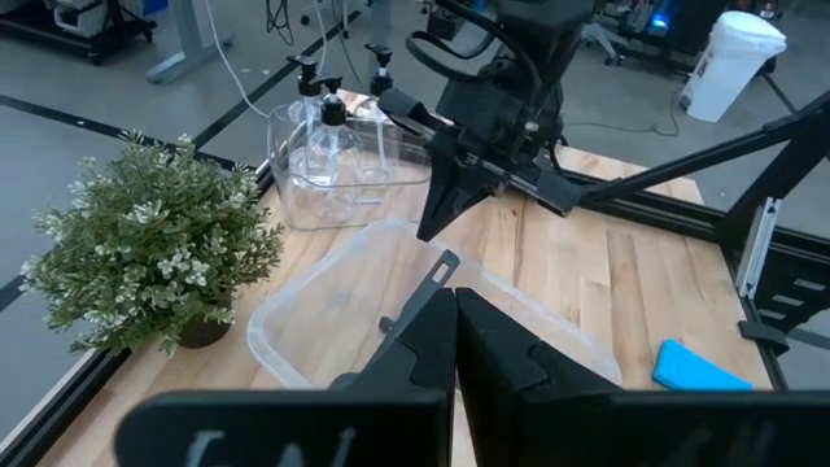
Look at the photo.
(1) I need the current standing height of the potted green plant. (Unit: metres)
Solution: 0.212 meters.
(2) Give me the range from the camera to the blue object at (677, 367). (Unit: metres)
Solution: 0.498 meters.
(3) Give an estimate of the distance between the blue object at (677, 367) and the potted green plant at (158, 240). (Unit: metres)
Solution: 0.561 meters.
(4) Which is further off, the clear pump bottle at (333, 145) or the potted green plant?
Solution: The clear pump bottle.
